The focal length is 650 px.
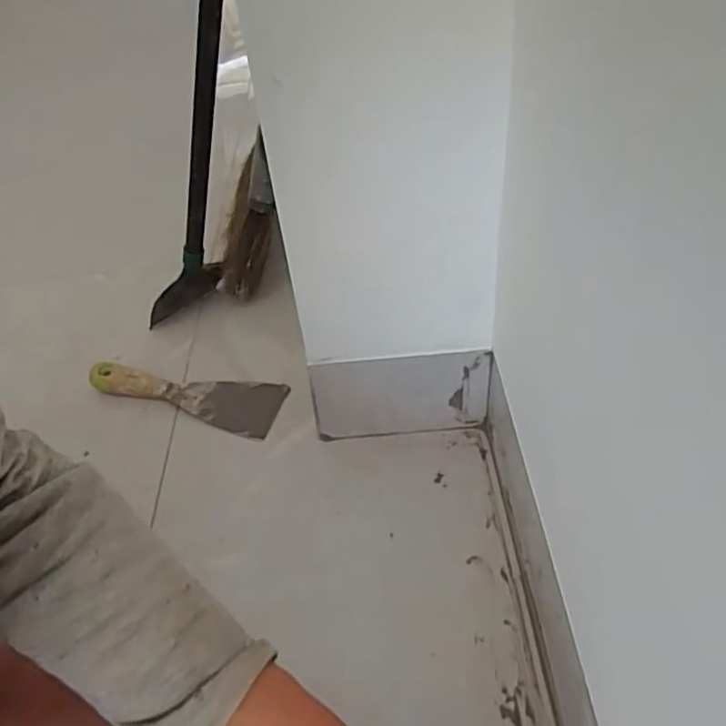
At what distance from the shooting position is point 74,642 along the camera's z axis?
311 millimetres

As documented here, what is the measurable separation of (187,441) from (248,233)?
0.248 m

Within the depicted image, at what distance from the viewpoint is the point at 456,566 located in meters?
0.509

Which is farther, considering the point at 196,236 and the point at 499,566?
the point at 196,236

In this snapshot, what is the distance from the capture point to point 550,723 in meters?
0.423

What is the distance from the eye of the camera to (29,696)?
0.412 metres

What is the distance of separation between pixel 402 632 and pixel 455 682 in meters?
0.050

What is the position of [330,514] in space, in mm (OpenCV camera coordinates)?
(-28, 130, 555)

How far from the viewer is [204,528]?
55.8 cm

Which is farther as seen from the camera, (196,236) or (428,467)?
(196,236)

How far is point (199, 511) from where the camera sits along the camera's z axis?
57.1 cm

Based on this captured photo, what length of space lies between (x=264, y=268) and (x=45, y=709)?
476 mm

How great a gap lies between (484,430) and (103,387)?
1.271 feet

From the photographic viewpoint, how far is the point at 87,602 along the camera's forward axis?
31.2 cm

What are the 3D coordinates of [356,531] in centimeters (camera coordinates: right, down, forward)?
(-0.6, 14.1, 54.1)

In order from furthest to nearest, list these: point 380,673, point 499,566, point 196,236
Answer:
point 196,236
point 499,566
point 380,673

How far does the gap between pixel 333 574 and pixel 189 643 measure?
211 mm

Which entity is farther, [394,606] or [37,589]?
[394,606]

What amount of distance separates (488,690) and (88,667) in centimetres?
26.5

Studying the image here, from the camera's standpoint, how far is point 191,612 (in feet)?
1.071

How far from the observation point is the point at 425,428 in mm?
602

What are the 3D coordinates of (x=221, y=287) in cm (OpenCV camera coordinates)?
(-17.2, -9.1, 78.9)

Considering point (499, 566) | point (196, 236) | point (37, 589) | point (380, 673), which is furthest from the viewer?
point (196, 236)
